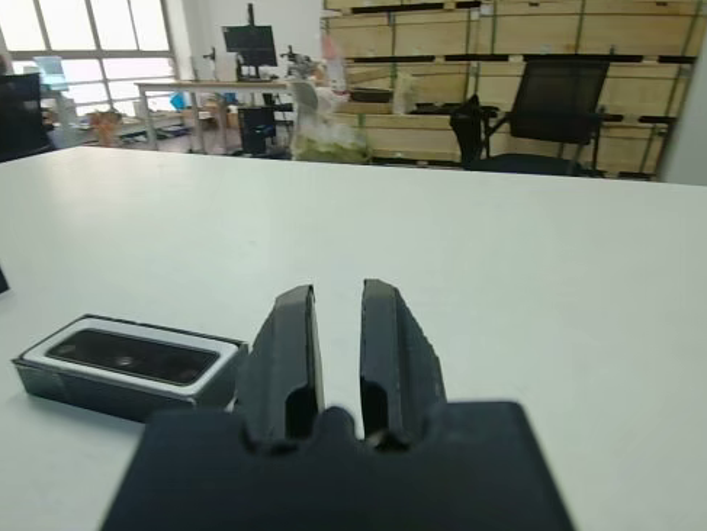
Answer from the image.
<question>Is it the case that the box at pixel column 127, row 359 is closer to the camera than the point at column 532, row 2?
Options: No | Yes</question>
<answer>Yes</answer>
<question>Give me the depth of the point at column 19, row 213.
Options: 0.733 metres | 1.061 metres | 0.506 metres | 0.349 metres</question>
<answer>0.506 metres</answer>
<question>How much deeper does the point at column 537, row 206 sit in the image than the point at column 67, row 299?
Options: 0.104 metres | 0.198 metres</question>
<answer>0.198 metres</answer>
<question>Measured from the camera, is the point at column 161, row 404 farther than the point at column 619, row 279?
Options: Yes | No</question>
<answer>No</answer>
